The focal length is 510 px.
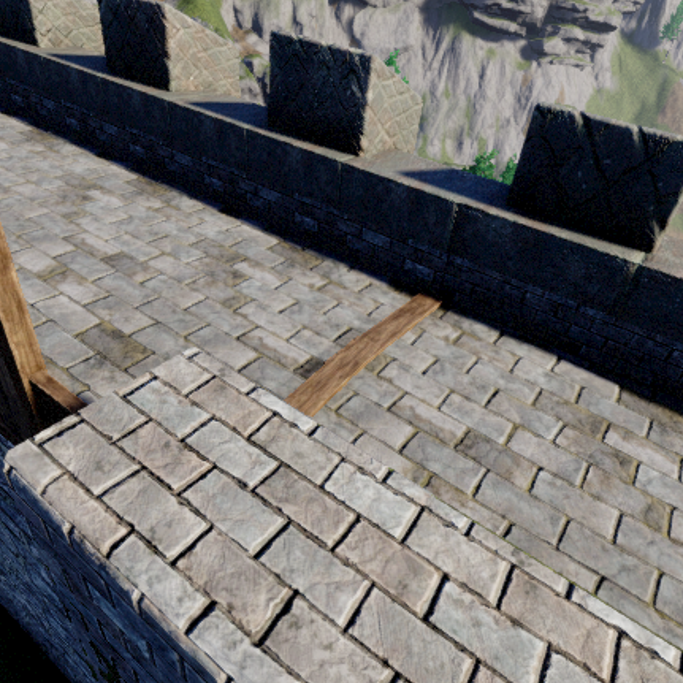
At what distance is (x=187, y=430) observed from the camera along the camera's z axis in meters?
2.21

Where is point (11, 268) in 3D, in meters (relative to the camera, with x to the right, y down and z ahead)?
(-1.50, -0.34, 2.39)

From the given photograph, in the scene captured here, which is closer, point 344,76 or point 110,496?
point 110,496

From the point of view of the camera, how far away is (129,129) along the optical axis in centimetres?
705

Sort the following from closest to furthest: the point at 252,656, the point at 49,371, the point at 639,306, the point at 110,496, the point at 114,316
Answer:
the point at 252,656
the point at 110,496
the point at 49,371
the point at 639,306
the point at 114,316

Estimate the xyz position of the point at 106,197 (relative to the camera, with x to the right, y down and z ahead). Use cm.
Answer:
(-289, -179, 638)

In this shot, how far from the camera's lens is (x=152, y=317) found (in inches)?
178

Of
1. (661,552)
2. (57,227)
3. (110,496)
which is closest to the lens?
(110,496)

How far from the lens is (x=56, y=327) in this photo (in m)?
4.27

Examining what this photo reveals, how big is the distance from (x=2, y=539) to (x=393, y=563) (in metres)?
6.40

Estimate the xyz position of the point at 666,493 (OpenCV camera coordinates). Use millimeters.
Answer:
(2288, 1068, 3484)

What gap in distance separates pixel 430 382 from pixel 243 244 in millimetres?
2806

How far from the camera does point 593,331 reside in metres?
4.49

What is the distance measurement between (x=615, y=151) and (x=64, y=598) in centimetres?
476

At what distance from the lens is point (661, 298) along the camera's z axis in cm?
403

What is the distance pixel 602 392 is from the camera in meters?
4.31

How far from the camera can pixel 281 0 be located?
218ft

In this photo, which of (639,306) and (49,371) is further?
(639,306)

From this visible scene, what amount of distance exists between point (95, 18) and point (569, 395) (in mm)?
9193

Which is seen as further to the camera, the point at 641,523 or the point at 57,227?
the point at 57,227

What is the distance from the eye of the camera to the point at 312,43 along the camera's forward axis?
511 cm

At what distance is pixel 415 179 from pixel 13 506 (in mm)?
4956

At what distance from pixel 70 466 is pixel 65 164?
639 cm
